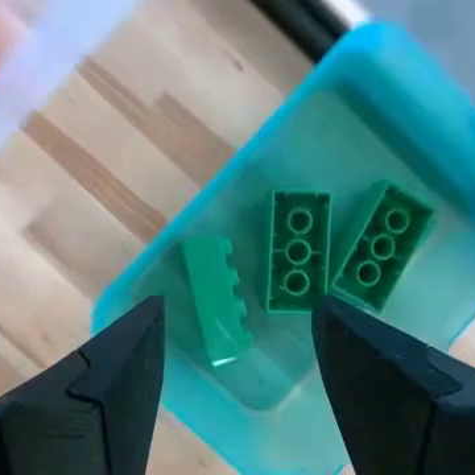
Operator: Someone behind the camera is looking at the green brick seen at (214, 277). Which way should they turn their head to see the green block seen at (298, 236), right or left?
Robot: right
Operator: If the green brick seen at (214, 277) and the green block seen at (298, 236) traded places in a tray, with the green brick seen at (214, 277) moving to where the green block seen at (298, 236) is, which way in the image would the green brick seen at (214, 277) move, right or left?
Robot: right
